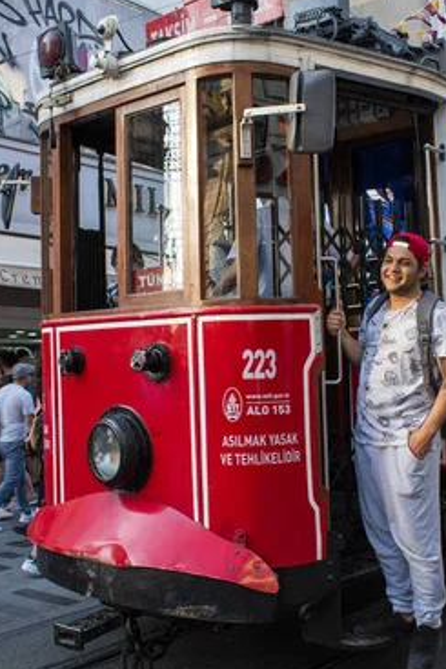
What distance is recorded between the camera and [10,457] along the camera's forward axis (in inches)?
339

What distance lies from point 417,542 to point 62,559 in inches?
62.9

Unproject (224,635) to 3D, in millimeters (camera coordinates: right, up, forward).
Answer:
(12, -1708, 5018)

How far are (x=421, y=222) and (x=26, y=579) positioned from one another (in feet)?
13.7

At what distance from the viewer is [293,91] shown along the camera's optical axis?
366 cm

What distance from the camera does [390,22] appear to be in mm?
22533

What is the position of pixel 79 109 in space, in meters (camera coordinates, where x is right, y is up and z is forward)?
(-0.74, 1.16, 4.54)

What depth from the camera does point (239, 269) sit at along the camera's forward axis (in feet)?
12.5

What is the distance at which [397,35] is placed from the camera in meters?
4.82

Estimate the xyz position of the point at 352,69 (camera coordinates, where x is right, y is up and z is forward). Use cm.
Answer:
(62, 128, 420)

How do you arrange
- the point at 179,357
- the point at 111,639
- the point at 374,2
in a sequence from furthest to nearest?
the point at 374,2 > the point at 111,639 > the point at 179,357

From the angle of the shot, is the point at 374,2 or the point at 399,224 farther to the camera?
the point at 374,2

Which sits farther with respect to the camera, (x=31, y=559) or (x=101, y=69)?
(x=31, y=559)

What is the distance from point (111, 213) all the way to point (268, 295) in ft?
3.72

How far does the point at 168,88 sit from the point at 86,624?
2474 mm

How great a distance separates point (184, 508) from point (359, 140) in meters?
2.94

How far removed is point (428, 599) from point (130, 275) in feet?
6.67

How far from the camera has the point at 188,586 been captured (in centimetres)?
355

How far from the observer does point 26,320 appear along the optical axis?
11.6 m

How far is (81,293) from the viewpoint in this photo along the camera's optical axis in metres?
4.77

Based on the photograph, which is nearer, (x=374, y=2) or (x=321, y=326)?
(x=321, y=326)

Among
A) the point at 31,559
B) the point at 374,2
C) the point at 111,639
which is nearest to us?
the point at 111,639

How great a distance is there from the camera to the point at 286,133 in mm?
3922
